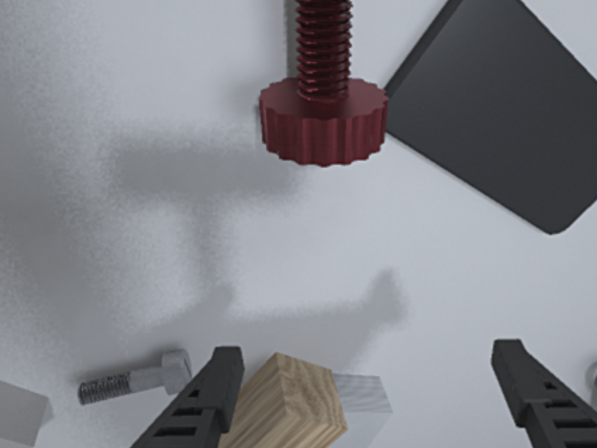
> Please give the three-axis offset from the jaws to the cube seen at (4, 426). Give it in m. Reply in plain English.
The fingertips need to go 0.175 m left, 0.090 m down and 0.040 m forward.
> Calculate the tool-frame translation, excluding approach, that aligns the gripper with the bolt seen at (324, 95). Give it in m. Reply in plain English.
The move is 0.014 m left and 0.072 m up.
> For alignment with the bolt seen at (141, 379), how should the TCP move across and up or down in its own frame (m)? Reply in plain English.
0.114 m left and 0.083 m down in the tool frame.
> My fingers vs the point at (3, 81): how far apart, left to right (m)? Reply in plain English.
Roughly 0.129 m left.
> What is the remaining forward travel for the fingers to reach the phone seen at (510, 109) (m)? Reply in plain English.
0.100 m from the fingertips.
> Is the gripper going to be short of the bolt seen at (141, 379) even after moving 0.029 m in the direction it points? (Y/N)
Y
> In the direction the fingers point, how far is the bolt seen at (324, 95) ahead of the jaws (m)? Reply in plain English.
The bolt seen at (324, 95): 0.050 m.
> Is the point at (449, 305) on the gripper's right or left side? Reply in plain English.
Right.
